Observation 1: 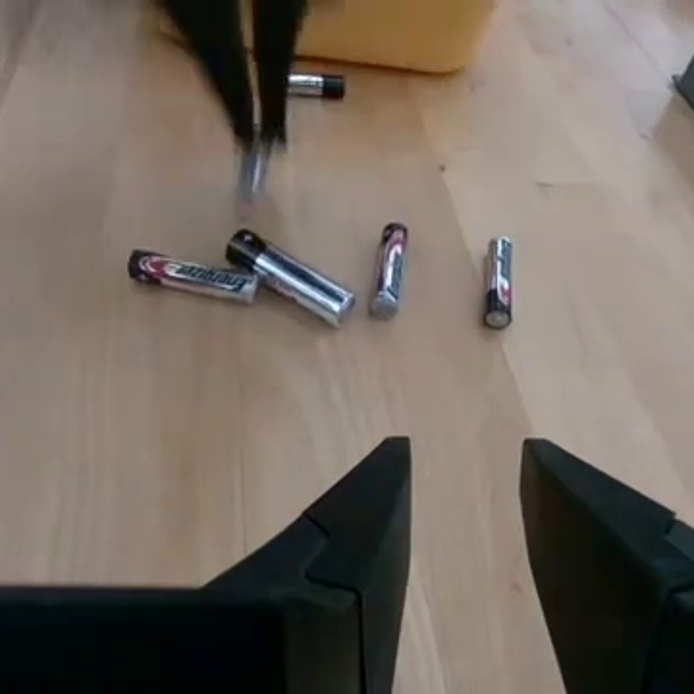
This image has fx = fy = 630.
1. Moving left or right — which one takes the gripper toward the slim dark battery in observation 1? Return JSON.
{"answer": "right"}
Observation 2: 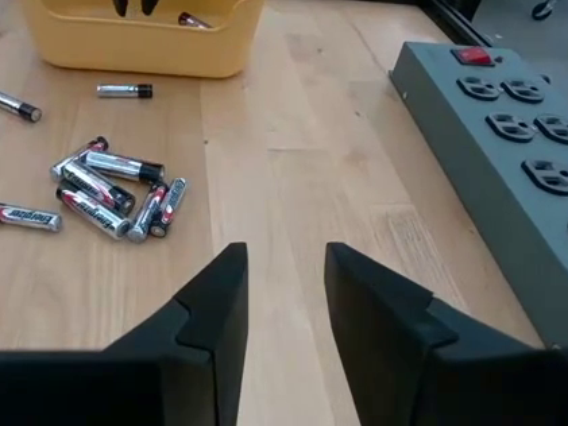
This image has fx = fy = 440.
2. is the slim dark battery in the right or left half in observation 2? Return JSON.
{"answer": "left"}
